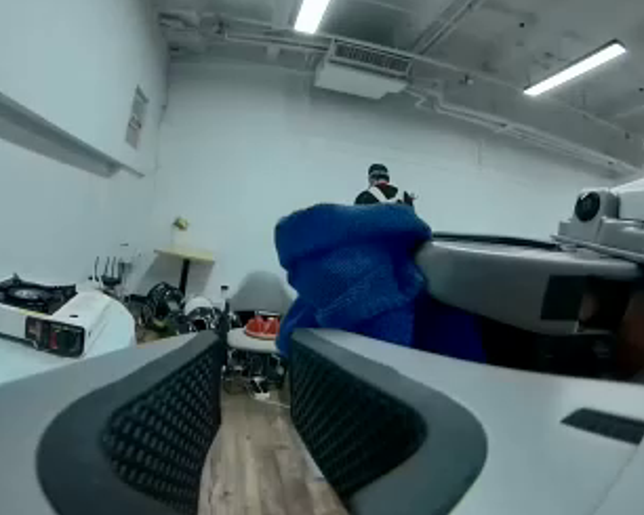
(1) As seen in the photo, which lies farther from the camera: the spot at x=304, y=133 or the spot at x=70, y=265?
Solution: spot at x=304, y=133
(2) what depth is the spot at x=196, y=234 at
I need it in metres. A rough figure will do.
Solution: 3.3
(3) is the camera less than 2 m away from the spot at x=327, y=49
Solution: No
